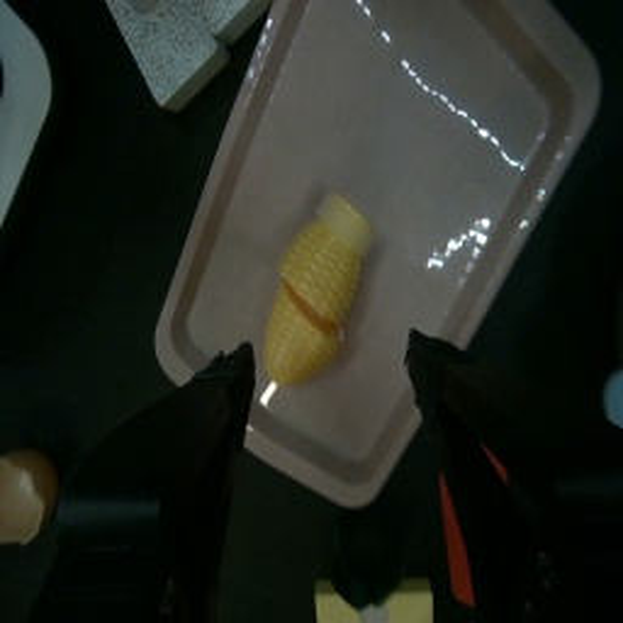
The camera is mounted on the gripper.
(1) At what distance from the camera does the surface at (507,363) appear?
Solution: ~10.1 in
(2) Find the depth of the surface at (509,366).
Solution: ~10.1 in
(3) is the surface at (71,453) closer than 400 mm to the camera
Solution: yes
